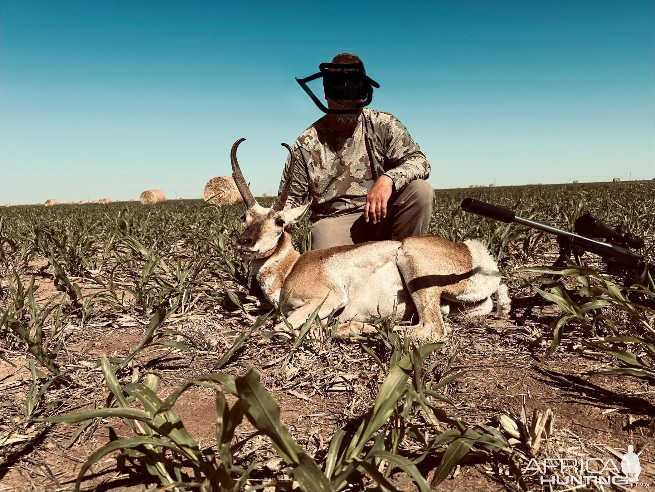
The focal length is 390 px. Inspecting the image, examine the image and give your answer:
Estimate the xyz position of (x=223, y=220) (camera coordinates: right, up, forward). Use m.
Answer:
(-1.91, 0.46, 7.12)

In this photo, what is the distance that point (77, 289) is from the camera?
130 inches

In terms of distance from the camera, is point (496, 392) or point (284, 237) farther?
point (284, 237)

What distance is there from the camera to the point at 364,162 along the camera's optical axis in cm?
500

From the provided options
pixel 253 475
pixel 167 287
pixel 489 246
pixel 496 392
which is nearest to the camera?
pixel 253 475

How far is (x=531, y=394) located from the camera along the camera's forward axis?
7.13ft

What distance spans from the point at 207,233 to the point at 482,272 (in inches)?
159

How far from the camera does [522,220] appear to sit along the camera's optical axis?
2.80 meters

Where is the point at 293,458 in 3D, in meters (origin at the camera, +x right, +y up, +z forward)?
(-0.12, -0.72, 1.32)

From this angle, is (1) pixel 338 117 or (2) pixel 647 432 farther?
(1) pixel 338 117

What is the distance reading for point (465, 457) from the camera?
5.21 feet

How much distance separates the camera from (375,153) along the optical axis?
16.3ft

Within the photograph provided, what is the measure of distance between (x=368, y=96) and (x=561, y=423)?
13.0 feet

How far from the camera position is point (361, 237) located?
5156 millimetres

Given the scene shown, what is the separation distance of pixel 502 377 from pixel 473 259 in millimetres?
1400

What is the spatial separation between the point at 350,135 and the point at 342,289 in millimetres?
2293

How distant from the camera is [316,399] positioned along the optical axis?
223 cm

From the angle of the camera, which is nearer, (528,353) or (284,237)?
(528,353)

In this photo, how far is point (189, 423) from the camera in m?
1.98

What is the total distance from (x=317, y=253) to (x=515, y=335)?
1.92 m

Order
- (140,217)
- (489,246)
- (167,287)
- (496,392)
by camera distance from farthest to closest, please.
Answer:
(140,217) > (489,246) > (167,287) > (496,392)

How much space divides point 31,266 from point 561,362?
6107 millimetres

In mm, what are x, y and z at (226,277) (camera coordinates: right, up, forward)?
(-1213, -384, 4641)
